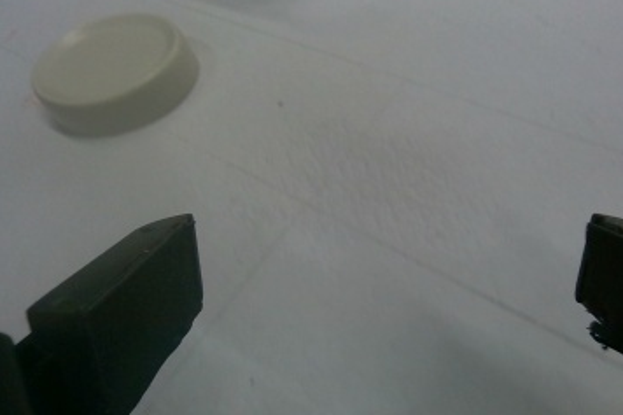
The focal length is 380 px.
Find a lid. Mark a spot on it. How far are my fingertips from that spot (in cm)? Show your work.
Where the fingertips would meet: pixel (383, 226), depth ≈ 11.2 cm
Lid: pixel (116, 72), depth ≈ 20.0 cm
Ahead = object depth - fingertip depth = 20.0 - 11.2 = 8.8 cm
Right of the fingertips ≈ -13.4 cm
Down from the fingertips ≈ -7.6 cm
Distance = √(ahead² + right² + down²) = √(8.8² + (-13.4)² + (-7.6)²) = 17.7 cm
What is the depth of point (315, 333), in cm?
13.9
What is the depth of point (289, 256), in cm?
15.7
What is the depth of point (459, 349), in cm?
13.3
